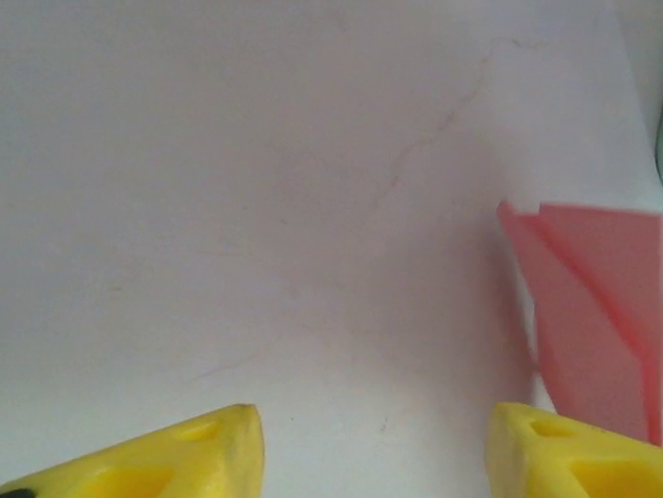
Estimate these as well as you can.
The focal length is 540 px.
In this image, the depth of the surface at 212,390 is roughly 21.0 centimeters.
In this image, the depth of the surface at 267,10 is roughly 24.4 centimeters.
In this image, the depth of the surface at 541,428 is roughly 8.0 centimeters.
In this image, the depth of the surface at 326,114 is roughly 25.5 centimeters.
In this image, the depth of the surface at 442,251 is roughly 28.8 centimeters.
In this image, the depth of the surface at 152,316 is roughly 20.1 centimeters.
